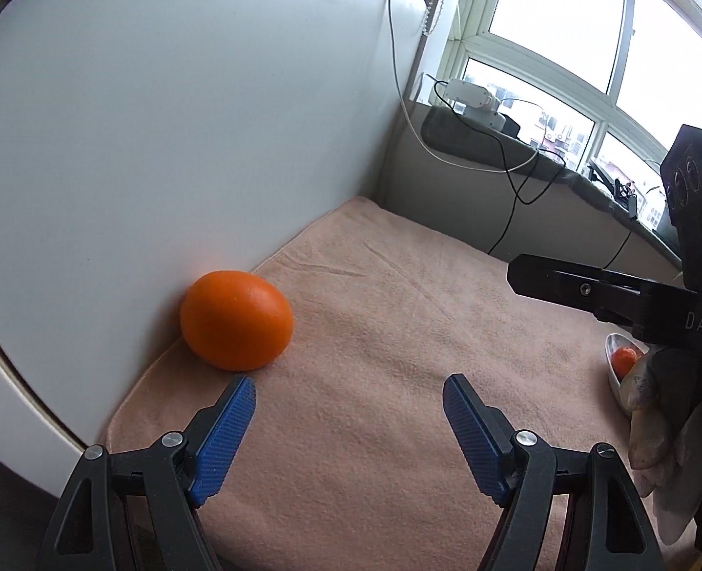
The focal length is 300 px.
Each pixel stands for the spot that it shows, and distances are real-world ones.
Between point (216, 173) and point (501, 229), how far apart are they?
0.536 metres

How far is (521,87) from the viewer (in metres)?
0.931

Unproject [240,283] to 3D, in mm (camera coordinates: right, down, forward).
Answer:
(-67, -2, 174)

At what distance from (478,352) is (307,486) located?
198 mm

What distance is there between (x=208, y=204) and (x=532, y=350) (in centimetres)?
33.6

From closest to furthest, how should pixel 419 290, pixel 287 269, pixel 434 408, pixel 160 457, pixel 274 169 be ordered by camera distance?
pixel 160 457 → pixel 434 408 → pixel 274 169 → pixel 287 269 → pixel 419 290

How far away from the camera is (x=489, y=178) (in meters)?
0.505

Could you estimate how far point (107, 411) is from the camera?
0.126 meters

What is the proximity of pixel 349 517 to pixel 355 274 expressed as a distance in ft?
0.746

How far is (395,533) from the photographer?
123 mm

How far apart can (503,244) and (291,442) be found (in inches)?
21.62

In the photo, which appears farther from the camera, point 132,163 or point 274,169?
point 274,169

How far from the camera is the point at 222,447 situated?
0.075m

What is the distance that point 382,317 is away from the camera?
267 millimetres

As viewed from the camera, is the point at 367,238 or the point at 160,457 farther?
the point at 367,238

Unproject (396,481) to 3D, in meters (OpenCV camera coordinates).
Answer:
(0.027, 0.116, 0.150)

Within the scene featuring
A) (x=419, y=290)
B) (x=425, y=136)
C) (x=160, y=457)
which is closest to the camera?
(x=160, y=457)

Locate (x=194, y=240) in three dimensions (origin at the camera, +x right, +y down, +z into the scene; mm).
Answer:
(-99, -29, 170)

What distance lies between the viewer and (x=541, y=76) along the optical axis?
0.833m

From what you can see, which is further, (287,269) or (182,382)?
(287,269)

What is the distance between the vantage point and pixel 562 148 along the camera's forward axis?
0.998 m

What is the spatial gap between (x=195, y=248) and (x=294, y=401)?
0.117 m

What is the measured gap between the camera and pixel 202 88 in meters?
0.117
